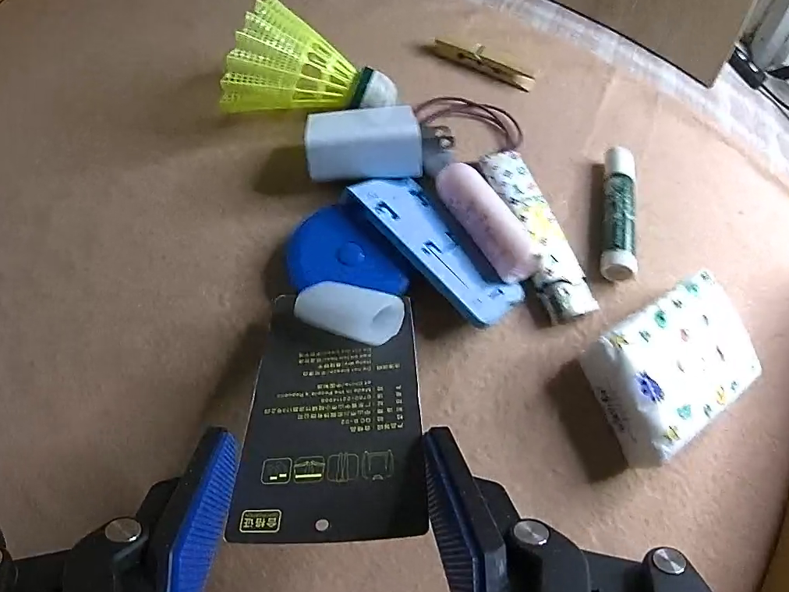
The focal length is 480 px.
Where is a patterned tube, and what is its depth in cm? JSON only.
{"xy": [563, 289], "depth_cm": 17.7}
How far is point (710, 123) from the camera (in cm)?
21.7
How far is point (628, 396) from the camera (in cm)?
14.4
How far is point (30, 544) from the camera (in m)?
0.163
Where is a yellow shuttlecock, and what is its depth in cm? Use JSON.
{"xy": [281, 64], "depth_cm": 19.6}
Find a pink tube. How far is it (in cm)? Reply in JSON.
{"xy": [480, 211], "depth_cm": 17.9}
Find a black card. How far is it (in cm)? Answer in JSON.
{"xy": [333, 455], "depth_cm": 12.0}
